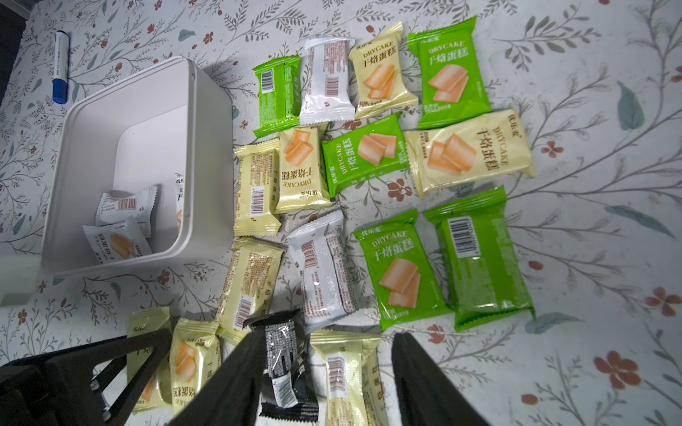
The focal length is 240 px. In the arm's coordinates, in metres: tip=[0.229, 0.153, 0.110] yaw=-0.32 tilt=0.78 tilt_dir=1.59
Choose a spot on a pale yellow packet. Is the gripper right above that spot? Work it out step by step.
Pale yellow packet: at (479, 148)
Going straight down, the gripper lands at: (373, 310)
Error right in the picture: about 0.087 m
Error up in the picture: about 0.111 m
Picture right, in the arm's axes = (cos(yaw), sin(yaw)) = (cos(-0.32), sin(-0.32)) = (0.949, -0.315)
Picture up, in the arm's axes = (-sin(yaw), cos(yaw)) = (0.315, 0.949)
Move = error right * picture right + error up * picture up = 0.087 * (0.949, -0.315) + 0.111 * (0.315, 0.949) = (0.118, 0.078) m
New position = tip + move = (0.229, 0.153) + (0.118, 0.078) = (0.347, 0.231) m
Length of the move = sqrt(0.118^2 + 0.078^2) = 0.141 m
Lined up (within 0.02 m)? 0.141 >= 0.02, so no
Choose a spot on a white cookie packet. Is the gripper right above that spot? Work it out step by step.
White cookie packet: at (316, 241)
Going straight down, the gripper lands at: (373, 310)
Error right in the picture: about -0.043 m
Error up in the picture: about 0.051 m
Picture right, in the arm's axes = (cos(yaw), sin(yaw)) = (cos(-0.32), sin(-0.32)) = (0.949, -0.315)
Picture up, in the arm's axes = (-sin(yaw), cos(yaw)) = (0.315, 0.949)
Move = error right * picture right + error up * picture up = -0.043 * (0.949, -0.315) + 0.051 * (0.315, 0.949) = (-0.025, 0.062) m
New position = tip + move = (0.229, 0.153) + (-0.025, 0.062) = (0.204, 0.215) m
Length of the move = sqrt((-0.025)^2 + 0.062^2) = 0.067 m
Lined up (within 0.02 m)? 0.067 >= 0.02, so no
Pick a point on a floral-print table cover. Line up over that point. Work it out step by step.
Floral-print table cover: at (581, 63)
Going straight down, the gripper lands at: (373, 310)
Error right in the picture: about 0.166 m
Error up in the picture: about 0.173 m
Picture right, in the arm's axes = (cos(yaw), sin(yaw)) = (cos(-0.32), sin(-0.32)) = (0.949, -0.315)
Picture up, in the arm's axes = (-sin(yaw), cos(yaw)) = (0.315, 0.949)
Move = error right * picture right + error up * picture up = 0.166 * (0.949, -0.315) + 0.173 * (0.315, 0.949) = (0.212, 0.112) m
New position = tip + move = (0.229, 0.153) + (0.212, 0.112) = (0.441, 0.265) m
Length of the move = sqrt(0.212^2 + 0.112^2) = 0.240 m
Lined up before moving (within 0.02 m)? 0.240 >= 0.02, so no
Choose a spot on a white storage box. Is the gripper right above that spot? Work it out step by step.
White storage box: at (152, 127)
Going straight down, the gripper lands at: (373, 310)
Error right in the picture: about -0.280 m
Error up in the picture: about 0.200 m
Picture right, in the arm's axes = (cos(yaw), sin(yaw)) = (cos(-0.32), sin(-0.32)) = (0.949, -0.315)
Picture up, in the arm's axes = (-sin(yaw), cos(yaw)) = (0.315, 0.949)
Move = error right * picture right + error up * picture up = -0.280 * (0.949, -0.315) + 0.200 * (0.315, 0.949) = (-0.203, 0.278) m
New position = tip + move = (0.229, 0.153) + (-0.203, 0.278) = (0.026, 0.431) m
Length of the move = sqrt((-0.203)^2 + 0.278^2) = 0.344 m
Lined up (within 0.02 m)? 0.344 >= 0.02, so no
